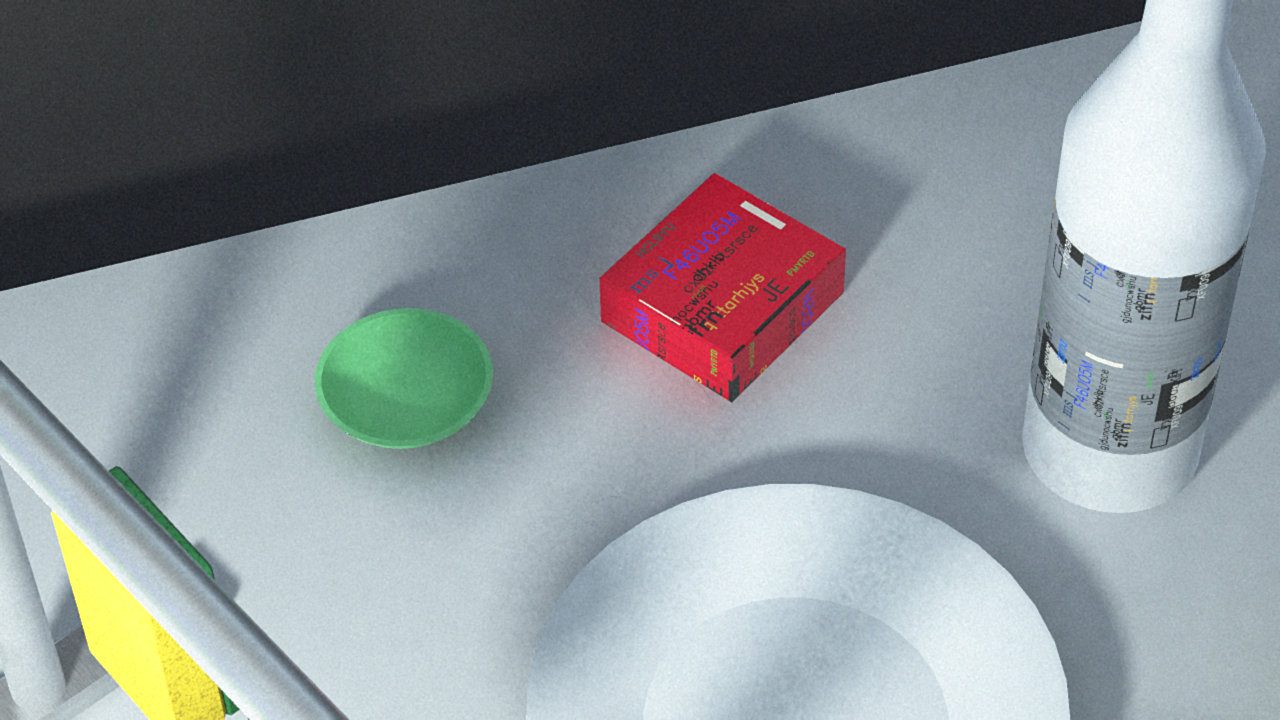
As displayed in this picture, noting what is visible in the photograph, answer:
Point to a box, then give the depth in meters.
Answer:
[722,286], 1.265 meters

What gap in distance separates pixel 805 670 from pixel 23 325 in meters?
0.392

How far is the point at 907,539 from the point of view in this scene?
1.194 m

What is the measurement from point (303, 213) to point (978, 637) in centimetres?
48.1

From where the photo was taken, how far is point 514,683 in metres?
1.172

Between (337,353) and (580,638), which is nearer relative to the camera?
(580,638)

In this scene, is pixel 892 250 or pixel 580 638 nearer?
pixel 580 638

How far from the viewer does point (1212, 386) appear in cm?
118.6

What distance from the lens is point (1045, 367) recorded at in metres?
1.187

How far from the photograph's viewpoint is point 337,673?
3.861ft

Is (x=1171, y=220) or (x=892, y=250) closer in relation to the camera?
(x=1171, y=220)

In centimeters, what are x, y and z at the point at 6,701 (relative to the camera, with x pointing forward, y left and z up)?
(115.6, 25.2, -13.6)

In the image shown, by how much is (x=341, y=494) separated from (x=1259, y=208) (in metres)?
0.441

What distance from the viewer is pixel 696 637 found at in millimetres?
1180

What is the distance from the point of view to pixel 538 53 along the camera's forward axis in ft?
4.765

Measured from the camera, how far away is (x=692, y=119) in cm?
152.3

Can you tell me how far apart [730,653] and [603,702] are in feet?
0.190

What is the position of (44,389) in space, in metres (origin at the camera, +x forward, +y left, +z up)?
(1.274, 0.262, -0.013)
